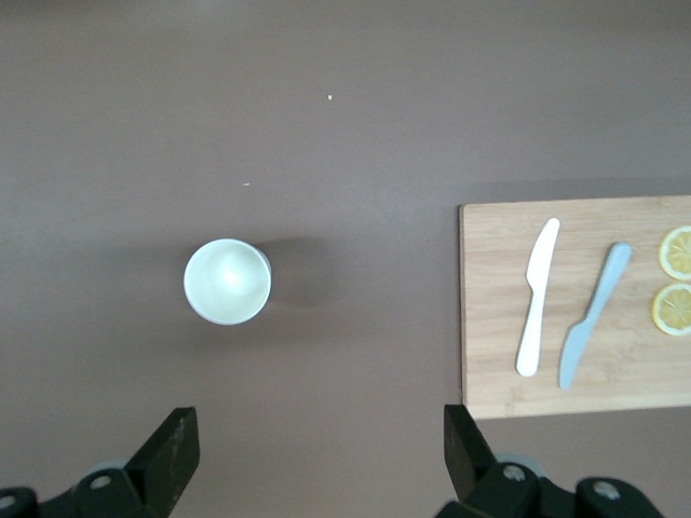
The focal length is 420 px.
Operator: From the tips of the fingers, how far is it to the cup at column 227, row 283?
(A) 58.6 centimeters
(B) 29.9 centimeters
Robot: (B) 29.9 centimeters
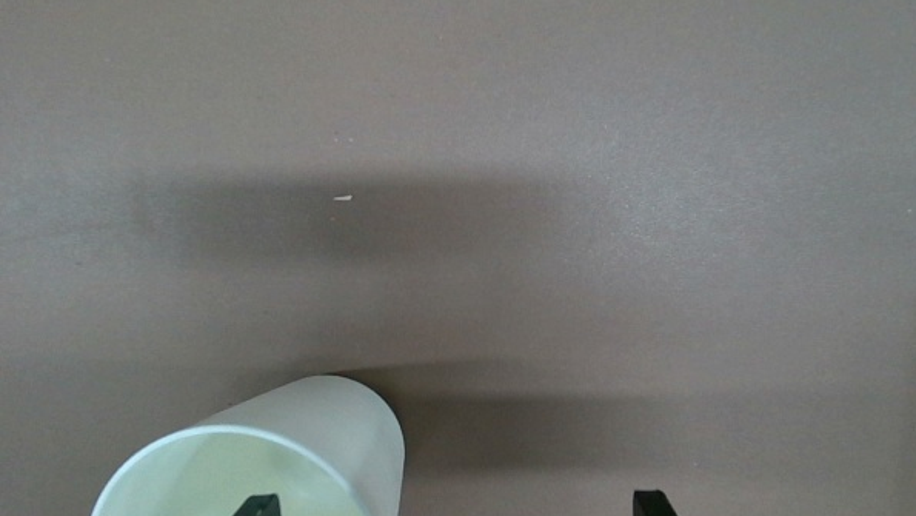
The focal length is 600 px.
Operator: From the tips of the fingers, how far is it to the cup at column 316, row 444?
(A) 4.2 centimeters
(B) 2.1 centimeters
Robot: (A) 4.2 centimeters
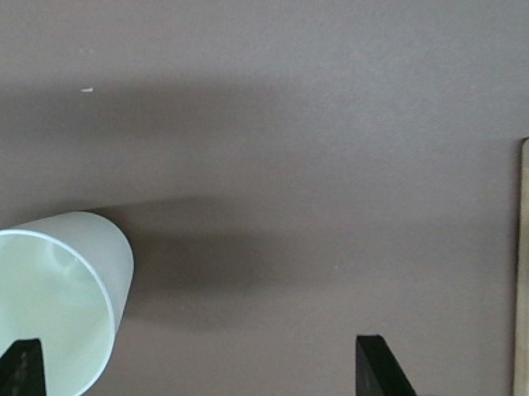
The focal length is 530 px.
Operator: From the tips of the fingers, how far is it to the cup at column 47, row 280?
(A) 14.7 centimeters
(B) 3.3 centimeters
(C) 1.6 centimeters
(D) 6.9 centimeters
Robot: (A) 14.7 centimeters
